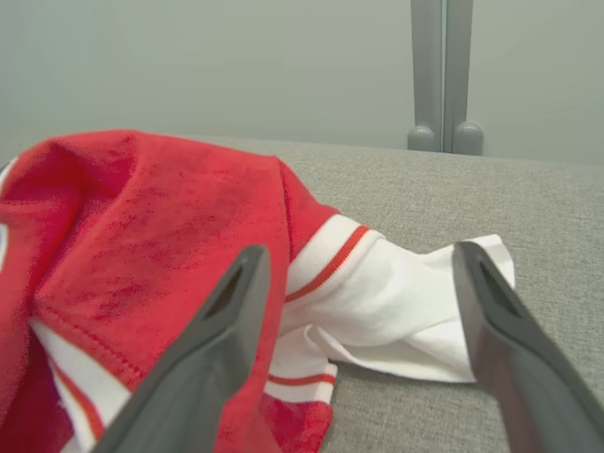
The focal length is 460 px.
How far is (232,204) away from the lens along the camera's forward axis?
0.470 feet

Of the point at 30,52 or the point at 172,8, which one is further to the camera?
the point at 30,52

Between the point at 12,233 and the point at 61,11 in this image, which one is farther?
the point at 61,11

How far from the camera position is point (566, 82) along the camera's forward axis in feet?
1.738

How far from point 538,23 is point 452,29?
0.099 m

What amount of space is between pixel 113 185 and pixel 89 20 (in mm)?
768

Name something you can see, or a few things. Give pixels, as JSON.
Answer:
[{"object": "sleeve", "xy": [402, 306]}]

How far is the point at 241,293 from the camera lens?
92 millimetres

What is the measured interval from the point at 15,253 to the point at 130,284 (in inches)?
1.15

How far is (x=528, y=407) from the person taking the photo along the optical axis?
0.066m

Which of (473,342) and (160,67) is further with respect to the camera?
(160,67)

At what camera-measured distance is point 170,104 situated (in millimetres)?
805

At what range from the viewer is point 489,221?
0.812 ft

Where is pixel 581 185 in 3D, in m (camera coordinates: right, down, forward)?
(0.175, -0.025, 0.272)

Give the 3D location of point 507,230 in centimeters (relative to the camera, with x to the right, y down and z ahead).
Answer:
(11.1, 0.2, 23.8)

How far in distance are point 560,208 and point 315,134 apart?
1.649 ft

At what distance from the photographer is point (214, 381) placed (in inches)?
3.12

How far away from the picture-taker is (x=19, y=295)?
0.123m
